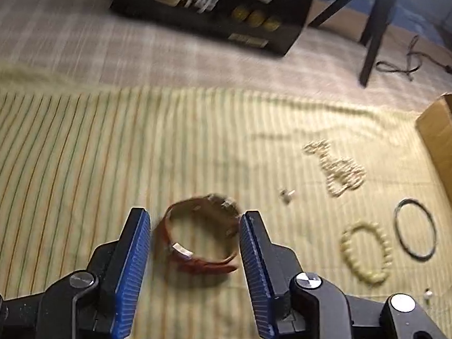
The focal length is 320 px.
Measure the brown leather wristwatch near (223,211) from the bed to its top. about 0.020 m
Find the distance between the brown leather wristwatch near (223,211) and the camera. about 0.231 m
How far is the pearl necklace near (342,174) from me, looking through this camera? about 0.296 m
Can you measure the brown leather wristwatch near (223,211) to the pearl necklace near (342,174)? about 0.143 m
